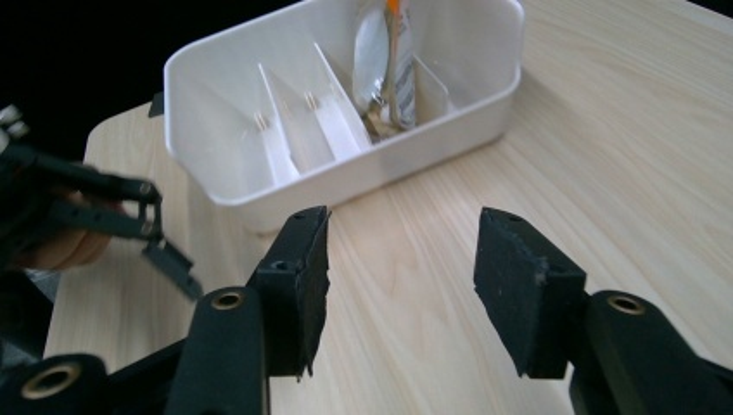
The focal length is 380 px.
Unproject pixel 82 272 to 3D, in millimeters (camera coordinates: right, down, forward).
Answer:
(-230, 52, 303)

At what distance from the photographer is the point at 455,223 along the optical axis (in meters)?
0.254

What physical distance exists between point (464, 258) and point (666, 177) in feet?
0.466

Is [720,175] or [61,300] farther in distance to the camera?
[61,300]

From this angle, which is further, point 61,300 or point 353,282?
point 61,300

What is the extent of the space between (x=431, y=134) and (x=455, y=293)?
0.341ft

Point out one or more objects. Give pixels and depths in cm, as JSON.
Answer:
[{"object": "pouch", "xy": [386, 59], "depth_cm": 26.0}, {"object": "tray", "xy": [286, 185], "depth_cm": 23.8}]

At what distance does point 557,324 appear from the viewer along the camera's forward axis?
0.073 m

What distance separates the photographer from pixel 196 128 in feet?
0.885

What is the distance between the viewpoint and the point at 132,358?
0.247 metres

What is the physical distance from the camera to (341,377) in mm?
211

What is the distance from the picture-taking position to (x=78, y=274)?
0.989ft

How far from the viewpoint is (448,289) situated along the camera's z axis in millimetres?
228

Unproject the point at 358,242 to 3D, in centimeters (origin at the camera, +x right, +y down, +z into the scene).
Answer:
(-0.4, 2.4, 26.3)

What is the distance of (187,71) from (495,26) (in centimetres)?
23.2

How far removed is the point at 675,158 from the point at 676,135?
22mm

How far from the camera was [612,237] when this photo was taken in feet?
0.734

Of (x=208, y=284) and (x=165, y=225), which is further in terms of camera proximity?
(x=165, y=225)
